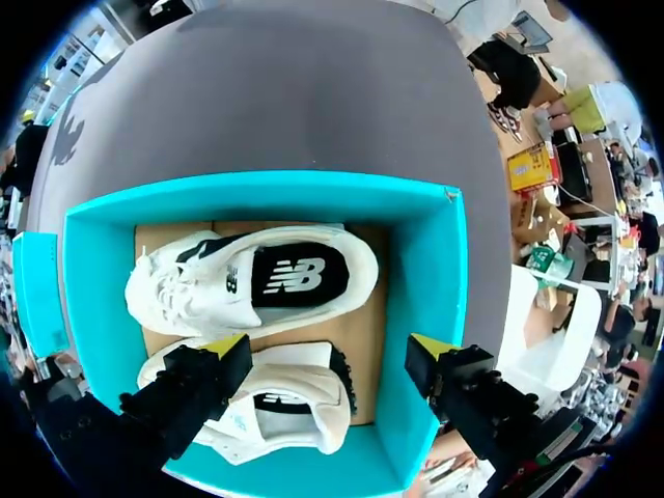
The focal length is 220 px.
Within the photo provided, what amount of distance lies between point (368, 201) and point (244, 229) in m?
0.158

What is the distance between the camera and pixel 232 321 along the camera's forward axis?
142mm

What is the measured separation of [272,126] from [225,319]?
24.1 centimetres

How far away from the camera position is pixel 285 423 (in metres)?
0.179

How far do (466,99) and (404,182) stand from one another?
35.9cm

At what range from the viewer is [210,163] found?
24.2 cm

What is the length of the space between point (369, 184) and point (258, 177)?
0.201ft

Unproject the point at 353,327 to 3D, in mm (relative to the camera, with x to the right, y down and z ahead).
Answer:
(28, 87, 250)

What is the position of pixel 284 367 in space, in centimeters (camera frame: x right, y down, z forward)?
(-4.4, 11.0, 19.0)

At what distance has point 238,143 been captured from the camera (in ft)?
0.803

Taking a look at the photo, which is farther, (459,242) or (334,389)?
(334,389)

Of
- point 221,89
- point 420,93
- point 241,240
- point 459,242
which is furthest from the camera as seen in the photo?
point 420,93

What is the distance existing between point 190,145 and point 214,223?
0.434 feet

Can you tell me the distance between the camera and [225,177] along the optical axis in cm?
10.9

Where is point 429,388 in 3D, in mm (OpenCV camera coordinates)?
(40, 55, 71)

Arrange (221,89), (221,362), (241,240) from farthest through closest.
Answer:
(221,89) → (241,240) → (221,362)

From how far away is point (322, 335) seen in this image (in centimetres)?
24.7

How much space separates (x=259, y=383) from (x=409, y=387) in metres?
0.138

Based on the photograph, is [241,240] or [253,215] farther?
[253,215]

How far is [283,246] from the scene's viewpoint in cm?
20.2

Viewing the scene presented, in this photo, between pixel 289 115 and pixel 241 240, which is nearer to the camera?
pixel 241 240

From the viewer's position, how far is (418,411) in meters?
0.145

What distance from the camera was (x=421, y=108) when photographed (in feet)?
0.865
